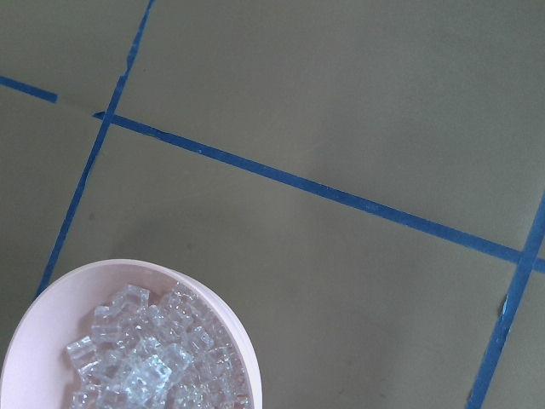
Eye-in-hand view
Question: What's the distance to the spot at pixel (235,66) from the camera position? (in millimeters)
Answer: 378 millimeters

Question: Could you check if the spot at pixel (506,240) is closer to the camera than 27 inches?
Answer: yes

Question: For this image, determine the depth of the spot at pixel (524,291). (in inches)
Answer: 11.7 inches

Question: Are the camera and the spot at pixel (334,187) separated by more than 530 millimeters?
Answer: no

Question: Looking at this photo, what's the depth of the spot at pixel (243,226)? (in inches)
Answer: 14.1 inches

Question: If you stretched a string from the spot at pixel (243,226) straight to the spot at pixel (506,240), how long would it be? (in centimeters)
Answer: 21.4 centimeters

